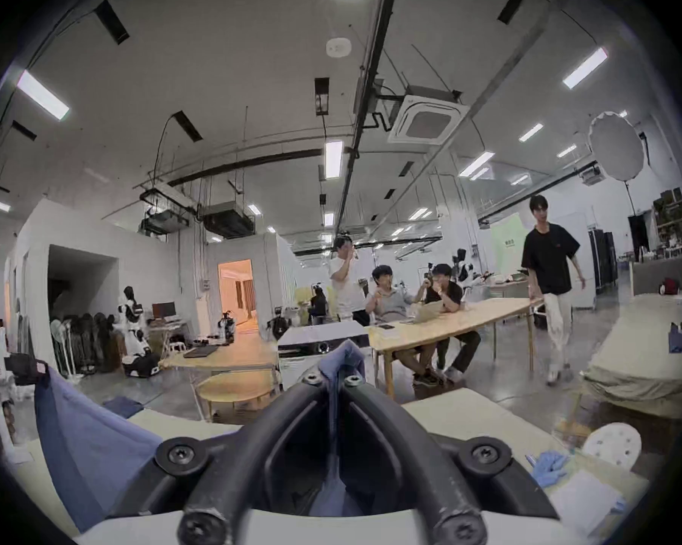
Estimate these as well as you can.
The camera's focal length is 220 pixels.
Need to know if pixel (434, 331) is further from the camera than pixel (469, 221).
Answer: No.
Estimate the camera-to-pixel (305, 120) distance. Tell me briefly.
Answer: The camera is 4.40 m from pixel (305, 120).
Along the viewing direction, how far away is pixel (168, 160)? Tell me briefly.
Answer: Looks like 4.20 m.
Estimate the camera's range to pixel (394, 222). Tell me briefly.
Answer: Roughly 9.82 m from the viewpoint.
